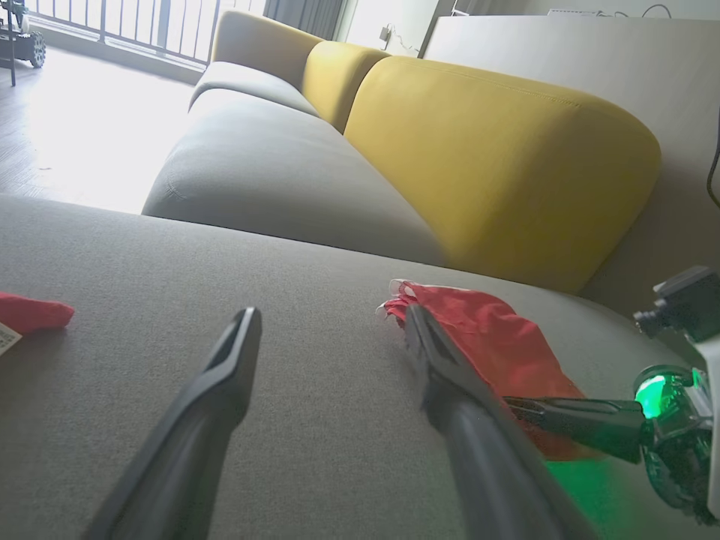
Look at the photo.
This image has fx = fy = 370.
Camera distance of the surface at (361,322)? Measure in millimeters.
343 millimeters.

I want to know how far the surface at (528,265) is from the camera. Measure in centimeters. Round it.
77 centimeters.

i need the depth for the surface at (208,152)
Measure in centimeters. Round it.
70 centimeters.

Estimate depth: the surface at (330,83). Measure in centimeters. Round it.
188 centimeters.

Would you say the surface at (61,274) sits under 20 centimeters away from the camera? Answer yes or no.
No.

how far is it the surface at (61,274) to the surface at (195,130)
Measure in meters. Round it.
0.68 meters.

